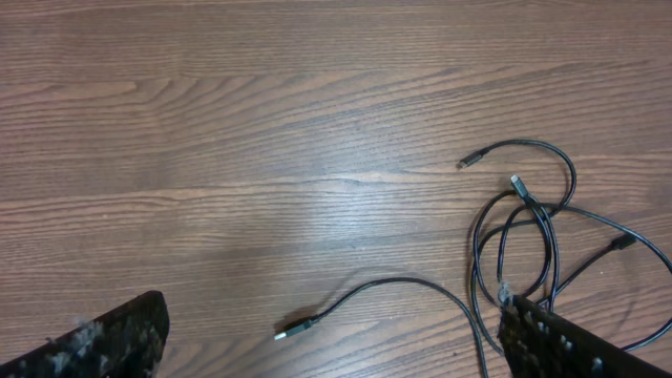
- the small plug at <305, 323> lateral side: left
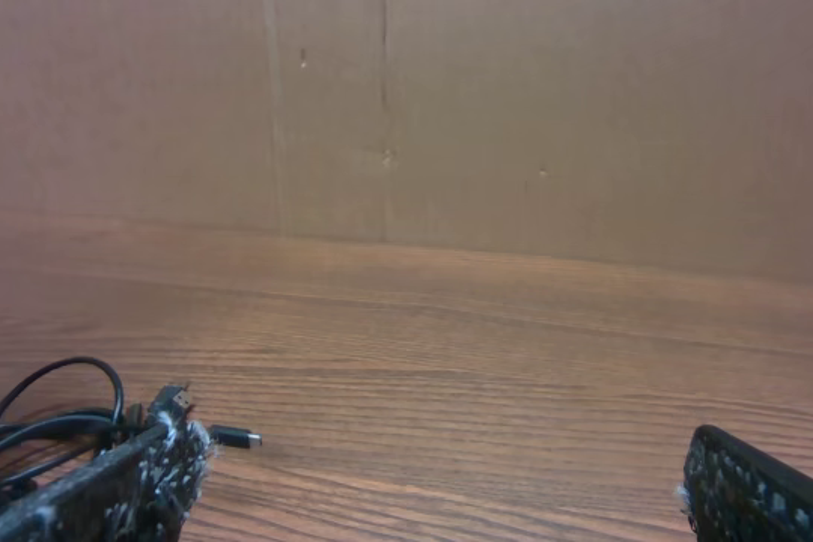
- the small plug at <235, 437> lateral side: left
